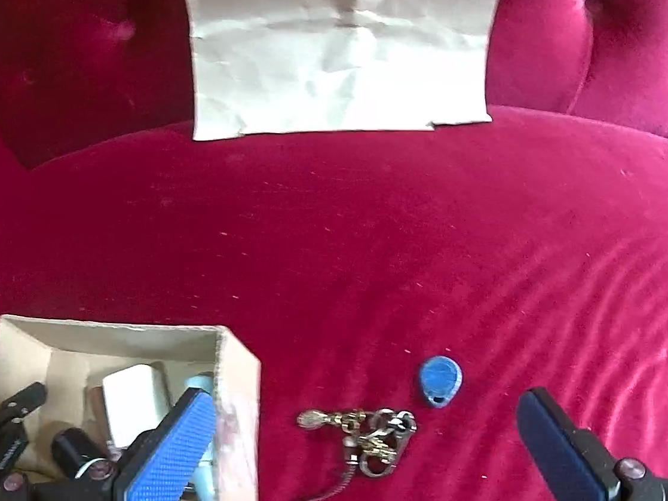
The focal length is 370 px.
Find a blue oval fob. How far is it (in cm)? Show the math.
Pixel: (440, 375)
Opposite edges: (433, 356), (448, 402)
Size in pixels = sqrt((448 - 433)^2 + (402 - 356)^2) = 48 px
True size ≈ 3.1 cm
Depth = focal length * true size / size in pixels = 370 * 3.1 / 48 = 23.9 cm
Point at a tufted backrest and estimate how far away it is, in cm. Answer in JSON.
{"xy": [615, 20], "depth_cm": 27.1}
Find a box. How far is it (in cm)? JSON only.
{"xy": [68, 356], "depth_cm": 22.2}
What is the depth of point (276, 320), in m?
0.246
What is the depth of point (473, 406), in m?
0.221
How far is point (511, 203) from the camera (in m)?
0.290
